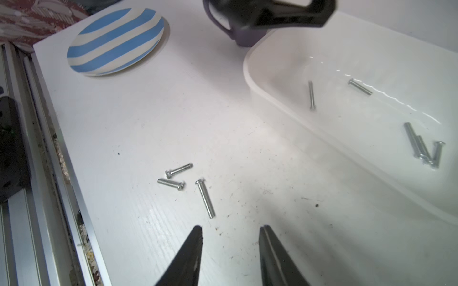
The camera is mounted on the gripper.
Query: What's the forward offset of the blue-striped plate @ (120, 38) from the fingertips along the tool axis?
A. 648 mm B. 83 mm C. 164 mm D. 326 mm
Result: D
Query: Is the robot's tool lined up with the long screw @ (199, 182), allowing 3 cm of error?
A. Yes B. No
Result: B
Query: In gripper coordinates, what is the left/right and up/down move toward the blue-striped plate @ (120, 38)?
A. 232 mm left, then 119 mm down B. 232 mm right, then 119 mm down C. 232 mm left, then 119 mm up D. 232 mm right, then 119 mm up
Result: C
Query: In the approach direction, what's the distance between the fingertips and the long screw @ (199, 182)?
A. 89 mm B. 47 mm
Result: A
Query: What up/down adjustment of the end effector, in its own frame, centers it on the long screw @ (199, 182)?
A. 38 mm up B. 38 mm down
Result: B
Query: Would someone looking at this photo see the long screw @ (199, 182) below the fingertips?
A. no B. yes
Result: A
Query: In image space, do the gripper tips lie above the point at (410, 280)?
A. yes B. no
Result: A
